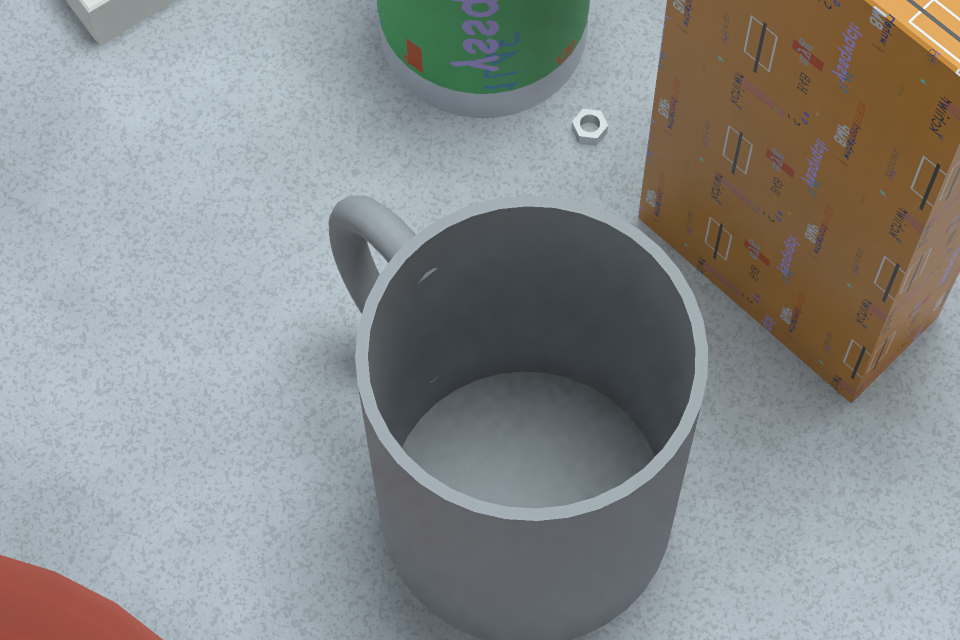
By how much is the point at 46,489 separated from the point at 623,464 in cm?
16.5

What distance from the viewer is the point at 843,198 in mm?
523

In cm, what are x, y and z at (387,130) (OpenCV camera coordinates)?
(-2.9, -5.8, 64.6)

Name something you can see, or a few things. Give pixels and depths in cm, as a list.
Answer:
- mug (522,406): 60.4 cm

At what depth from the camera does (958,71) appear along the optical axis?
445 mm

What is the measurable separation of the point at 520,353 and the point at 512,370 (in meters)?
0.012

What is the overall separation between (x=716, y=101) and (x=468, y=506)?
13.1cm

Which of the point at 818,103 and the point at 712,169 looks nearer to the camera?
the point at 818,103

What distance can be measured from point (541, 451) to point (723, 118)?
0.115 m

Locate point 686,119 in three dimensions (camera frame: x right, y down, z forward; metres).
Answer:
(0.055, -0.054, 0.560)

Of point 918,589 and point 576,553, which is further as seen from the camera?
point 918,589

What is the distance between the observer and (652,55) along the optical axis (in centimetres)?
65.6

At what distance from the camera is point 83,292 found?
625 millimetres

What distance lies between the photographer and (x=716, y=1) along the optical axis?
0.503 meters

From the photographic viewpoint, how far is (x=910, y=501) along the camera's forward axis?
59.6 cm

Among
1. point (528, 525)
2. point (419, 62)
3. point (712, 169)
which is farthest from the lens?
point (419, 62)

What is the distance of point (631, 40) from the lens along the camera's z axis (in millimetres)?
658

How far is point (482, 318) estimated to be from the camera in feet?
1.865
